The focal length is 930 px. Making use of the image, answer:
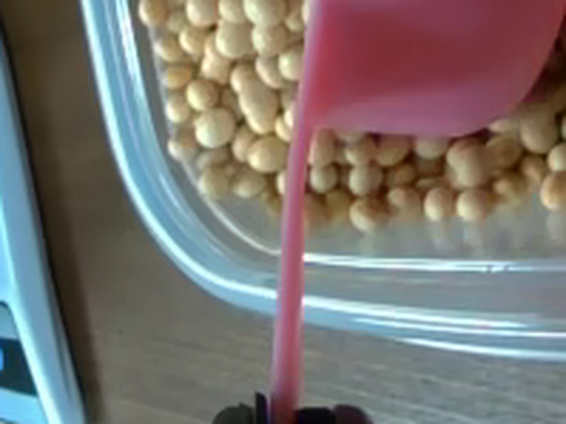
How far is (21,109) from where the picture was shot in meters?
0.35

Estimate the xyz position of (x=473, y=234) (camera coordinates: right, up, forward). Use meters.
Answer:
(0.031, -0.003, 0.149)

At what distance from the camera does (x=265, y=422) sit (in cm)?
8.9

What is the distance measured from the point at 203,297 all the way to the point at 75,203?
74 millimetres

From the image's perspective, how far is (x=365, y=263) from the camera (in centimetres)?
15.6

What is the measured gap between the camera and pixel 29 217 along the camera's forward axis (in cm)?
34.7

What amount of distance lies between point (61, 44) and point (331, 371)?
0.15 meters

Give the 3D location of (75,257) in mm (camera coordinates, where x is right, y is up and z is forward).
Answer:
(-77, -16, 348)

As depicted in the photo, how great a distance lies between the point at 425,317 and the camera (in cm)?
14.3

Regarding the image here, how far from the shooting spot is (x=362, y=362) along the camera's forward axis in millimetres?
252

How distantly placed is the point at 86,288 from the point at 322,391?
0.12 m

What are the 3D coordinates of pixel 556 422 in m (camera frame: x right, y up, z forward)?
(0.061, -0.047, 0.211)

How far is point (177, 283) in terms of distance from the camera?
30.5cm

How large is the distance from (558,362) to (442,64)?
10.6 centimetres

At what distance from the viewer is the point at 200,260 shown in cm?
17.1

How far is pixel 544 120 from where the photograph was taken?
0.15 m
